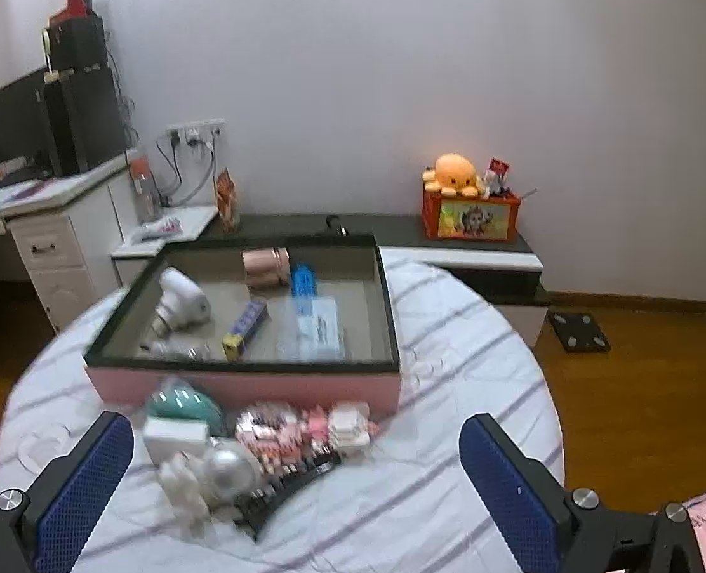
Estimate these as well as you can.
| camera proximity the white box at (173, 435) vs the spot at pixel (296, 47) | the white box at (173, 435) |
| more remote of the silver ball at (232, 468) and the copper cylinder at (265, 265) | the copper cylinder |
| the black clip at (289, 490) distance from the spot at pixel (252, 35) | 139 cm |
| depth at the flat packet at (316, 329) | 36 cm |
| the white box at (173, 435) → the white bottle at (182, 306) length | 17 cm |
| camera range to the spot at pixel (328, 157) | 139 cm |
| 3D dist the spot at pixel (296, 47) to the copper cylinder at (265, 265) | 109 cm |
